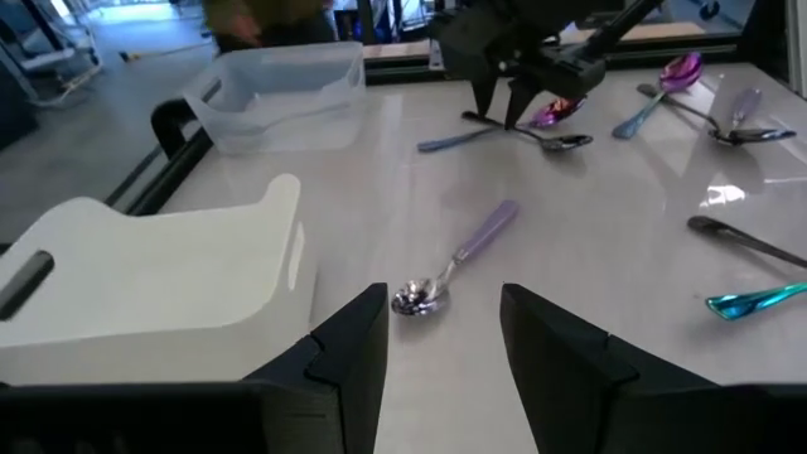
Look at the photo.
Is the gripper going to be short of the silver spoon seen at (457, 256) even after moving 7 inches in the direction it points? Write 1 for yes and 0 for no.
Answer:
1
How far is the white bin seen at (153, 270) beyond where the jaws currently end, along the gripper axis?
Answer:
approximately 8.7 inches
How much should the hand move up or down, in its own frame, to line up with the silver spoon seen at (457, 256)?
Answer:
down: 3.1 inches
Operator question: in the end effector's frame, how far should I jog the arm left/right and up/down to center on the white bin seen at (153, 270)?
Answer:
left: 9.1 inches, down: 3.8 inches
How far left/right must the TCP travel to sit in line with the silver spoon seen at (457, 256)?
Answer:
right: 1.2 inches
